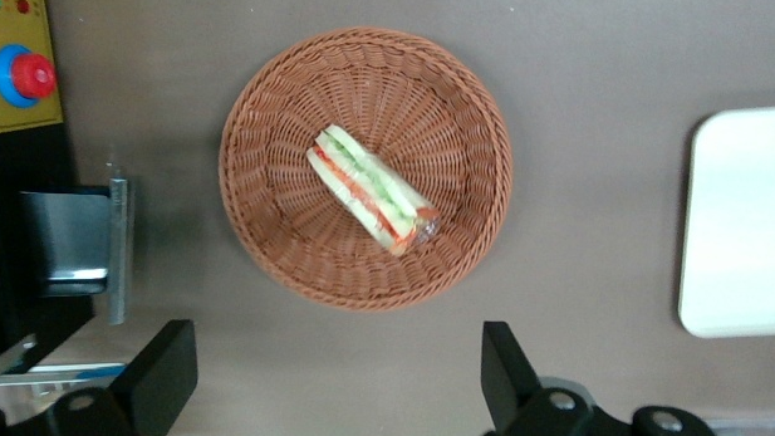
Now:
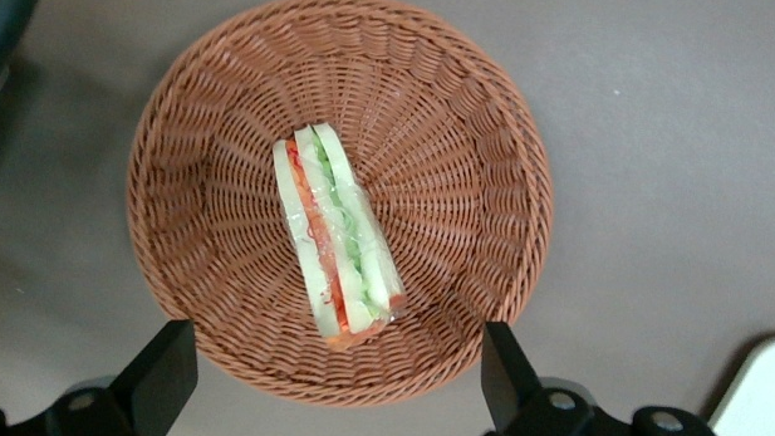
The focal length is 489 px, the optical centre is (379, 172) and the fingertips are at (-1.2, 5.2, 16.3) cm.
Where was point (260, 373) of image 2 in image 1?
[367, 300]
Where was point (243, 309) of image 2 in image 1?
[338, 268]
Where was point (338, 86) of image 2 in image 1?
[328, 96]
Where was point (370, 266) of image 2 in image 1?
[396, 197]
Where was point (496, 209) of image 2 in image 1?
[467, 126]
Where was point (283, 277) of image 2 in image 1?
[353, 236]
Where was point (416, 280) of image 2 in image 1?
[439, 197]
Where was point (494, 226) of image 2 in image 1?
[471, 138]
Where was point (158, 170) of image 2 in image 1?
[244, 203]
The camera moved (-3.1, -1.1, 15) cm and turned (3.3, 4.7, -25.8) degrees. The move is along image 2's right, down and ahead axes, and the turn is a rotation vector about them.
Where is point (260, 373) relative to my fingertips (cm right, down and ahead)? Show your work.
Match in image 1: (367, 300)
Lens distortion: small
Without the rotation = (367, 300) rotated by (-3.3, -4.7, 25.8) degrees = (265, 304)
Shift in y = 304 − 373 = -69 px
Pixels from centre = 304 − 172 = 132 px
Depth = (focal length × move down − pixels from centre × move ahead) ÷ shift = (489 × (-1.1) − 132 × 15) ÷ (-69) = (-537.9 − 1980) ÷ (-69) = -2517.9 ÷ (-69) = 36.5 cm
Right of the camera = (x − centre x) × depth ÷ focal length = (260 − 379) × 36.5 ÷ 489 = -8.9 cm
Down from the camera = (y − centre y) × depth ÷ focal length = (373 − 172) × 36.5 ÷ 489 = 15.0 cm
From the fingertips = (right, down, depth) − fingertips = (-8.9, 15.0, 36.5) − (-1.2, 5.2, 16.3) = (-7.7, 9.8, 20.2) cm
Between the fingers? no
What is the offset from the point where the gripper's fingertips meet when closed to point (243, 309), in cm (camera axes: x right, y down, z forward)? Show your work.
Match in image 1: (338, 268)
Lens distortion: small
Without the rotation = (338, 268) rotated by (-3.3, -4.7, 25.8) degrees = (253, 261)
Shift in y = 261 − 309 = -48 px
Pixels from centre = 261 − 172 = 89 px
Depth = (focal length × move down − pixels from centre × move ahead) ÷ shift = (489 × (-1.1) − 89 × 15) ÷ (-48) = (-537.9 − 1335) ÷ (-48) = -1872.9 ÷ (-48) = 39.0 cm
Right of the camera ≈ -10.9 cm
Down from the camera ≈ 11.0 cm
From the fingertips = (right, down, depth) − fingertips = (-10.9, 11.0, 39.0) − (-1.2, 5.2, 16.3) = (-9.7, 5.8, 22.7) cm
Between the fingers? no
